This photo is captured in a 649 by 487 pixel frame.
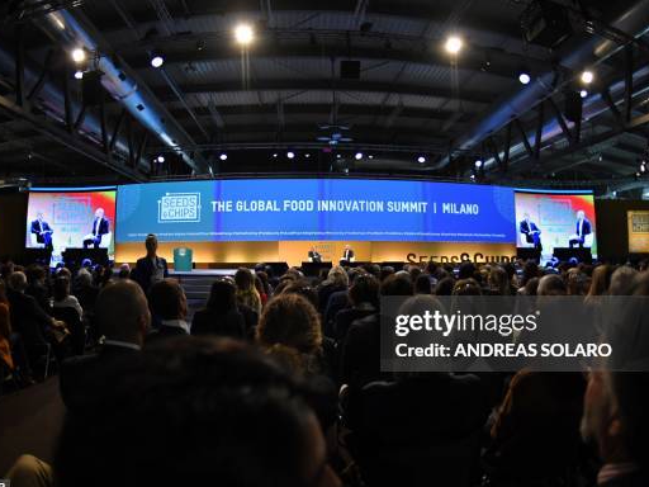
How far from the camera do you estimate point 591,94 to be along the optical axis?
9.24m

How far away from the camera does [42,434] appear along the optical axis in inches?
132

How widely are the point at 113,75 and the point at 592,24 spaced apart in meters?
7.70

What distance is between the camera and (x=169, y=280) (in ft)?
9.18

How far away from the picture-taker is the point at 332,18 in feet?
24.3

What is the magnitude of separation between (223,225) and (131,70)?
4605mm

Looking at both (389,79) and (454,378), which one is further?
(389,79)

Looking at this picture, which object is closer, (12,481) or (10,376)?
(12,481)

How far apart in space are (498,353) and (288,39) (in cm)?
695

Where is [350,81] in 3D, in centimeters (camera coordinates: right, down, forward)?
(58, -365, 998)

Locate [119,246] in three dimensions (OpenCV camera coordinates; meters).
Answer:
(-6.08, 0.10, 12.81)

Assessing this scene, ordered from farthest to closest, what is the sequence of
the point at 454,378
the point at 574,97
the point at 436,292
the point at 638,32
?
the point at 574,97, the point at 638,32, the point at 436,292, the point at 454,378

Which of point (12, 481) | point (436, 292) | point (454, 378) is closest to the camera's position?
point (12, 481)

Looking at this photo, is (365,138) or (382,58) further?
(365,138)

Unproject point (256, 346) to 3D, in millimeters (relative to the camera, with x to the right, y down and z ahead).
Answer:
(-76, 115, 484)

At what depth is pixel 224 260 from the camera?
12363mm

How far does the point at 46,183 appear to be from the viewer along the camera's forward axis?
16.4 metres

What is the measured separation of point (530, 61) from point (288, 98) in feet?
17.7

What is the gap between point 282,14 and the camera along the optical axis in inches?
286

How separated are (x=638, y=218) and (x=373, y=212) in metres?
10.4

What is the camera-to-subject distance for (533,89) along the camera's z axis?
346 inches

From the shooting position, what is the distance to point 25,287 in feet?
16.3

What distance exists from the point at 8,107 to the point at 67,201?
24.2 ft
